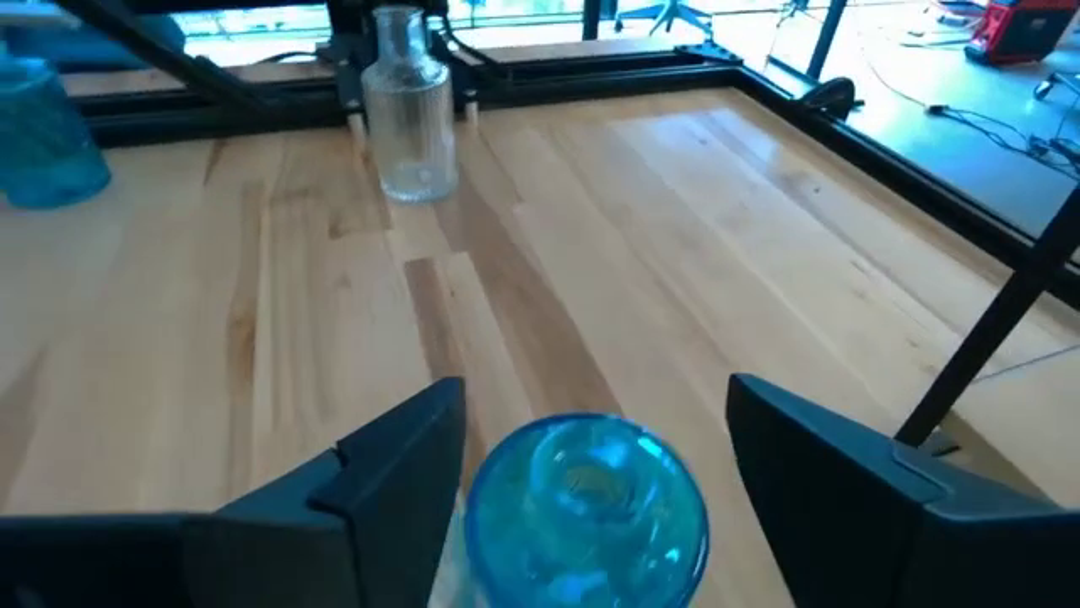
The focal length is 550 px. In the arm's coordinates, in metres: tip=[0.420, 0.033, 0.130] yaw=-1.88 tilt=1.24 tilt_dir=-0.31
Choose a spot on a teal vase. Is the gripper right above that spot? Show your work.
Teal vase: at (588, 505)
Where the gripper would land: (586, 535)
Offset right in the picture: about 0.001 m
Offset up in the picture: about 0.008 m
Picture right, in the arm's axes = (cos(yaw), sin(yaw)) = (cos(-1.88), sin(-1.88)) = (-0.304, -0.953)
Picture up, in the arm's axes = (-sin(yaw), cos(yaw)) = (0.953, -0.304)
Move = offset right * picture right + offset up * picture up = 0.001 * (-0.304, -0.953) + 0.008 * (0.953, -0.304) = (0.007, -0.003) m
Goal = tip + move = (0.420, 0.033) + (0.007, -0.003) = (0.427, 0.030) m
Distance to move = sqrt(0.007^2 + (-0.003)^2) = 0.008 m
Lined up (within 0.02 m)? 0.008 < 0.02, so yes
